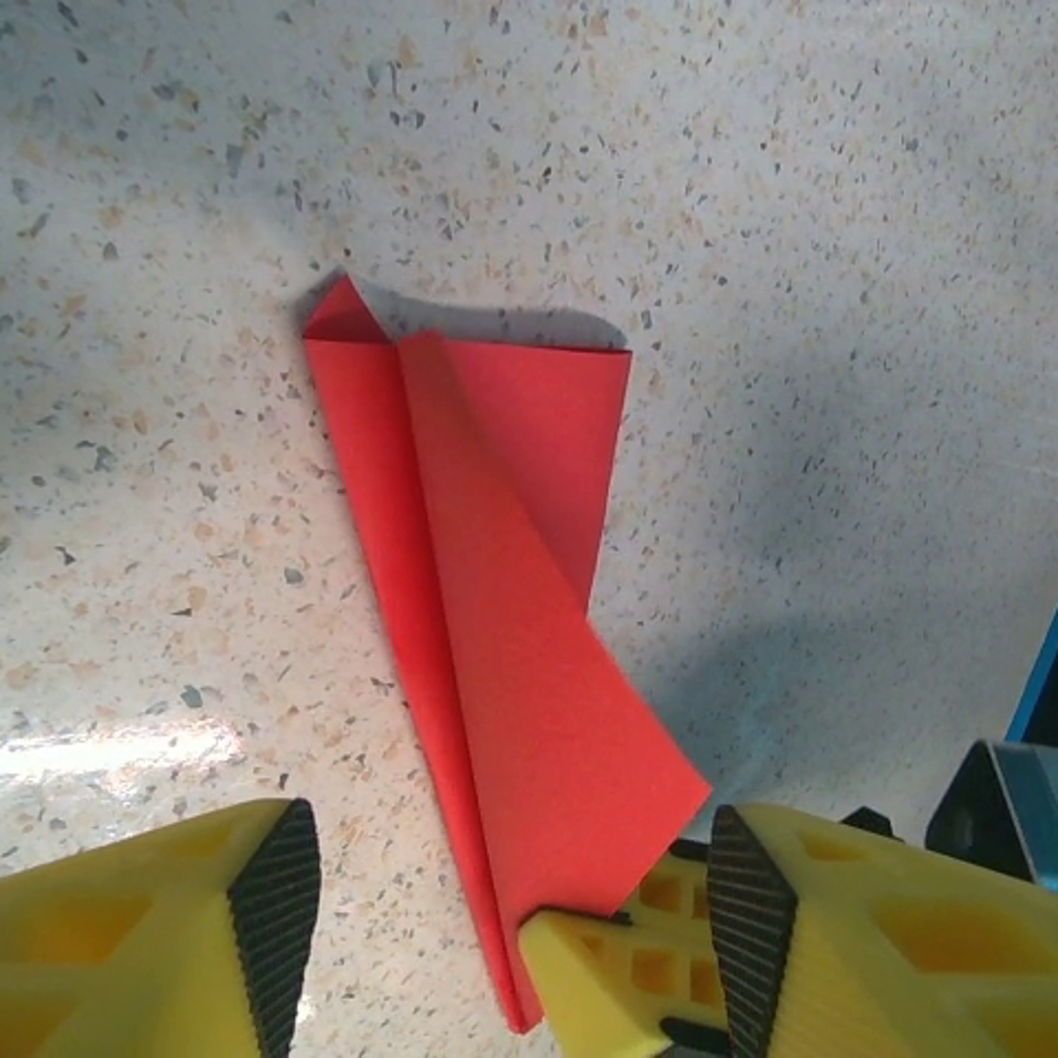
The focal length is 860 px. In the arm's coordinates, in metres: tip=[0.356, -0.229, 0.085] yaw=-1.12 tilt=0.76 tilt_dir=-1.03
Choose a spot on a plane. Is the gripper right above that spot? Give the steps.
Plane: at (501, 664)
Going straight down, the gripper lands at: (209, 606)
Error right in the image ~ 0.044 m
Error up in the image ~ -0.020 m
Image right, in the arm's axes = (cos(yaw), sin(yaw)) = (cos(-1.12), sin(-1.12)) = (0.436, -0.900)
Image up, in the arm's axes = (-sin(yaw), cos(yaw)) = (0.900, 0.436)
Move = error right * image right + error up * image up = 0.044 * (0.436, -0.900) + (-0.020) * (0.900, 0.436) = (0.001, -0.048) m
New position = tip + move = (0.356, -0.229) + (0.001, -0.048) = (0.357, -0.277) m
Length of the move = sqrt(0.001**2 + (-0.048)**2) = 0.048 m
Lined up (within 0.02 m)? 0.048 >= 0.02, so no
